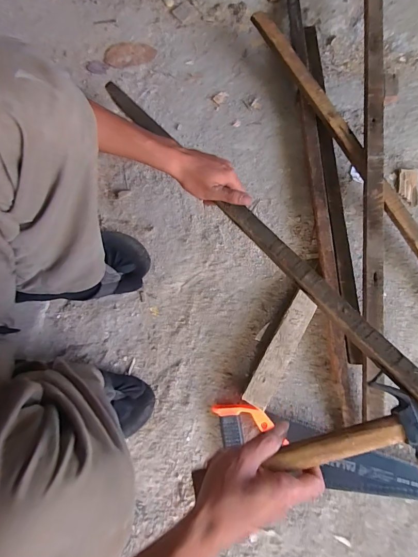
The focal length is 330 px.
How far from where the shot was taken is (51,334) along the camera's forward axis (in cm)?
65.2

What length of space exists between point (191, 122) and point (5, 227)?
1.683 feet

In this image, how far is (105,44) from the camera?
719mm

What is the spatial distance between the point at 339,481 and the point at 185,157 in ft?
1.877

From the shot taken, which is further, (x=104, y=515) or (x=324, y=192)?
(x=324, y=192)

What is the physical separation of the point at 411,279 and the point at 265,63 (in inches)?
22.47

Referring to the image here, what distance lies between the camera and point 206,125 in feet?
2.254

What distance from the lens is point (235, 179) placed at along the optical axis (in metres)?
0.484

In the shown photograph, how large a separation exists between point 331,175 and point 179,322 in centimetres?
41.7

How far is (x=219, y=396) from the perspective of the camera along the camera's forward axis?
2.061 ft

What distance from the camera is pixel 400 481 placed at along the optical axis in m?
0.572

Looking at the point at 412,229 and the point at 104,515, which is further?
the point at 412,229

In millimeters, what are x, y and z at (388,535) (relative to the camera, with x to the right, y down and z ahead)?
(296, 410, 586)

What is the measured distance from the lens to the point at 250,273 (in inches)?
25.80

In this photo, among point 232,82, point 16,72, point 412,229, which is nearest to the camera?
point 16,72

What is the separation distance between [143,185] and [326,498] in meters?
0.654

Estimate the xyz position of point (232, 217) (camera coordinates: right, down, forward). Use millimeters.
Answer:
(35, -93, 474)

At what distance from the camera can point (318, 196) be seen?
24.67 inches

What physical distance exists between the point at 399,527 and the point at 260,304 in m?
0.419

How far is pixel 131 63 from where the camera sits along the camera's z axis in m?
0.706

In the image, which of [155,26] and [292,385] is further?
[155,26]

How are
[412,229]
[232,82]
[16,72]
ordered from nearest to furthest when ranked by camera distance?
[16,72] → [412,229] → [232,82]

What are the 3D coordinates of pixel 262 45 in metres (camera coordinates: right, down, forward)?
(0.127, -0.551, 0.710)
